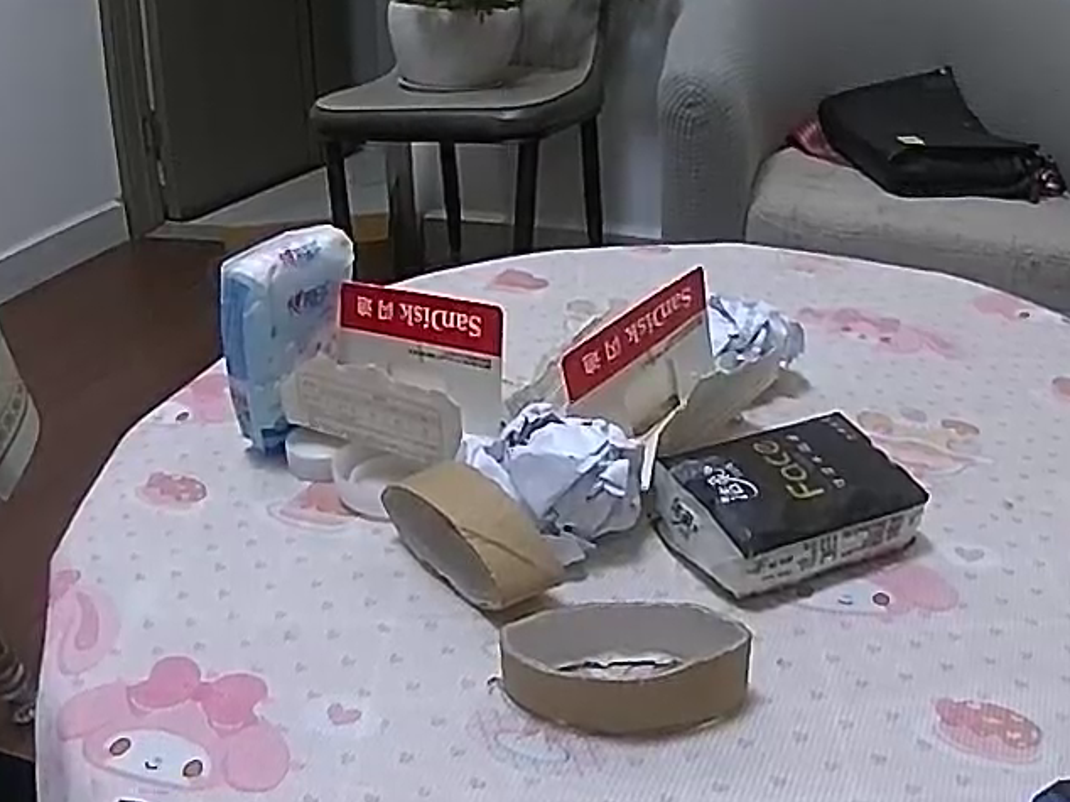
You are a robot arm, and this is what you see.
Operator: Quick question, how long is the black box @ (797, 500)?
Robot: about 7.8 centimeters
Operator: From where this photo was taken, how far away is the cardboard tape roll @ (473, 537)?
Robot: about 28.7 centimeters
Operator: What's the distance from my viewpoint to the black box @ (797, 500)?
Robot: about 30.5 centimeters
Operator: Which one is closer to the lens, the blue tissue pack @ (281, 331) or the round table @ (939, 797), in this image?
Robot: the round table
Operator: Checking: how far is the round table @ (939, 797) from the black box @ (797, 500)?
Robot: about 10.3 centimeters
